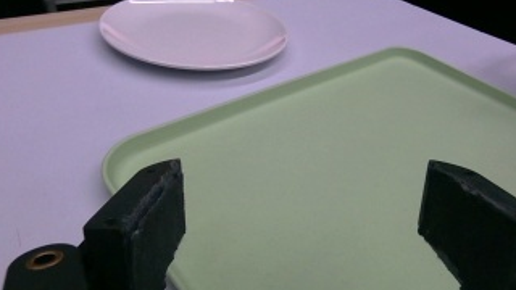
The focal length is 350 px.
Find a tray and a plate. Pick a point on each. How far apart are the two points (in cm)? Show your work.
Tray: pixel (382, 168), depth ≈ 27.2 cm
Plate: pixel (192, 29), depth ≈ 41.0 cm
Offset across the image ≈ 24.0 cm
Depth offset = 41.0 - 27.2 = 13.8 cm
Straight-line distance = √(offset across the image² + depth offset²) = √(24.0² + 13.8²) = 27.7 cm
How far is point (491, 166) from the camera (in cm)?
29.3
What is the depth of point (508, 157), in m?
0.307
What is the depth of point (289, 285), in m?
0.188
